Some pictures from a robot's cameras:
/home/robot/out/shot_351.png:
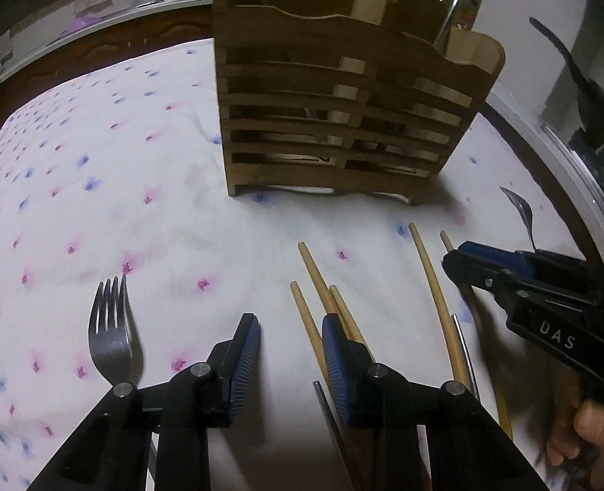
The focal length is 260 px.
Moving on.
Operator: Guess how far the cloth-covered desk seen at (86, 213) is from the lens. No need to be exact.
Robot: 0.14 m
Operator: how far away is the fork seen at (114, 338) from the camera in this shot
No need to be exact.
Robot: 0.10 m
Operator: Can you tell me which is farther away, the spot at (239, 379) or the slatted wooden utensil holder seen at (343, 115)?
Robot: the slatted wooden utensil holder seen at (343, 115)
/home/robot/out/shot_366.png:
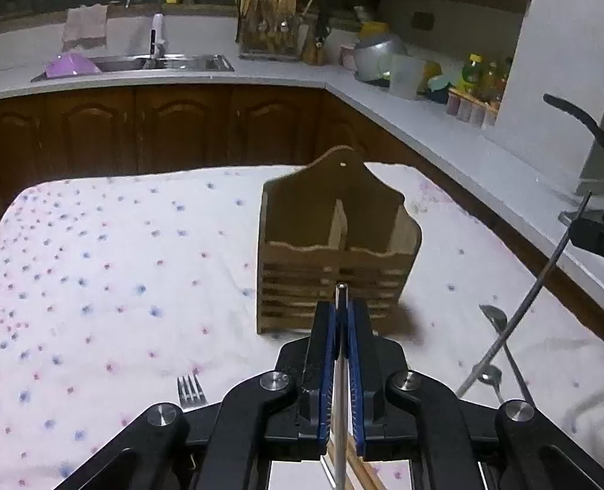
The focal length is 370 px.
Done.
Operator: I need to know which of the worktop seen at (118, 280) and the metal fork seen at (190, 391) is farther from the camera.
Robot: the worktop
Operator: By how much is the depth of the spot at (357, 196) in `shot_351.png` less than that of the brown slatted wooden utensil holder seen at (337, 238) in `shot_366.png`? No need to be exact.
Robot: 0.14 m
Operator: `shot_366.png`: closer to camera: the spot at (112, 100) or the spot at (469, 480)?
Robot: the spot at (469, 480)
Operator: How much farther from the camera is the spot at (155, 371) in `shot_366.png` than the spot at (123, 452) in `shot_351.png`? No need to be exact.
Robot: 0.28 m
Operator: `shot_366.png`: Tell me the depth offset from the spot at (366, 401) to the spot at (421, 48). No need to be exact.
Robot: 1.43 m
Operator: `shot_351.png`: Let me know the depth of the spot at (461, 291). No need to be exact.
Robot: 0.15 m
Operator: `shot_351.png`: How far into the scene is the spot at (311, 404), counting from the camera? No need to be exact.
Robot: 0.11 m
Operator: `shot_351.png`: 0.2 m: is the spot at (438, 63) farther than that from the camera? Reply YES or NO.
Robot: NO
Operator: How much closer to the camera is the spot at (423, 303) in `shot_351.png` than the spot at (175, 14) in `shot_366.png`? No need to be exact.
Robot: 1.25 m
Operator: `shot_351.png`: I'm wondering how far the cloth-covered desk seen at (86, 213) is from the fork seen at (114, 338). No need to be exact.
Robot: 0.10 m
